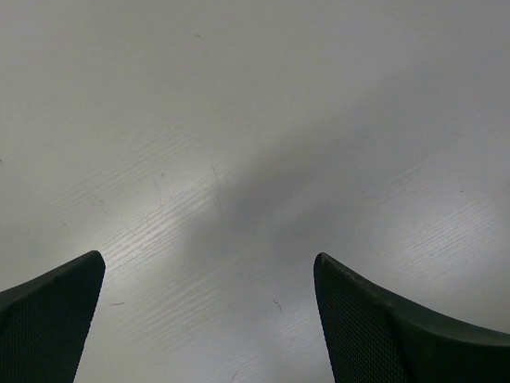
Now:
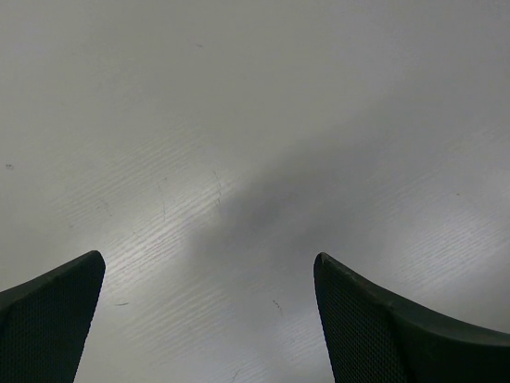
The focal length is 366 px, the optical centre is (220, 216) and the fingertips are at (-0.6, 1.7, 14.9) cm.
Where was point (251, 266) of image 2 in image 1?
[250, 264]
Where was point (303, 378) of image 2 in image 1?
[303, 378]
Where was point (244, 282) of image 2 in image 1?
[243, 280]
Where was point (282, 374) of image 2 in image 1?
[281, 373]
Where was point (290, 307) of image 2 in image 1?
[290, 306]
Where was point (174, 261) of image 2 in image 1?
[172, 259]
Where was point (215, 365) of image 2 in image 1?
[214, 365]
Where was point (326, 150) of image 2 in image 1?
[326, 142]
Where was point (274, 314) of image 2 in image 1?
[273, 314]
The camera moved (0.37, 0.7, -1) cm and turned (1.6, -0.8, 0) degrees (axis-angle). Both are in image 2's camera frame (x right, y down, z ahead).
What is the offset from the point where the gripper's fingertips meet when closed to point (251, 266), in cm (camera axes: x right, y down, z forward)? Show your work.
Same point in image 1: (250, 264)
Lens distortion: small
Without the rotation = (250, 264) rotated by (-1.6, 0.8, 0) degrees = (255, 275)
Shift in y = 275 - 266 = 9 px, too small to triangulate
Depth ≈ 34.1 cm
Right of the camera = (x - centre x) * depth / focal length = (251 - 220) * 34.1 / 366 = 2.9 cm
Down from the camera = (y - centre y) * depth / focal length = (266 - 216) * 34.1 / 366 = 4.7 cm
From the fingertips = (right, down, depth) - fingertips = (2.9, 4.7, 34.1) - (-0.6, 1.7, 14.9) = (3.5, 3.0, 19.2) cm
Is that point where the fingertips would close? no
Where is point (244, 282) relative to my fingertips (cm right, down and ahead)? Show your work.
Same point in image 1: (243, 280)
Lens distortion: small
Without the rotation = (243, 280) rotated by (-1.6, 0.8, 0) degrees = (248, 291)
Shift in y = 291 - 282 = 9 px, too small to triangulate
Depth ≈ 34.1 cm
Right of the camera = (x - centre x) * depth / focal length = (244 - 220) * 34.1 / 366 = 2.2 cm
Down from the camera = (y - centre y) * depth / focal length = (282 - 216) * 34.1 / 366 = 6.1 cm
From the fingertips = (right, down, depth) - fingertips = (2.2, 6.1, 34.1) - (-0.6, 1.7, 14.9) = (2.8, 4.4, 19.2) cm
Is that point where the fingertips would close? no
